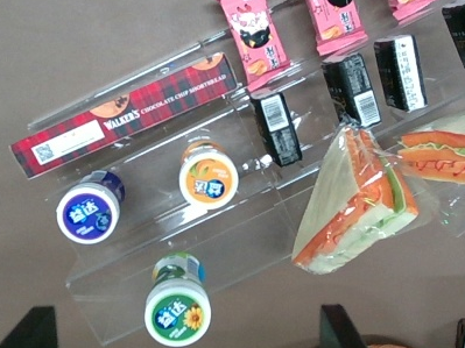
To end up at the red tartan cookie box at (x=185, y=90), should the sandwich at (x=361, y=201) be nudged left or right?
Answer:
Left
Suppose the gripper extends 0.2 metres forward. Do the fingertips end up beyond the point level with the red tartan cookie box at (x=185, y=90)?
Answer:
No
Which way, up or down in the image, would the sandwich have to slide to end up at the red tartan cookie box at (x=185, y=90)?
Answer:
Up
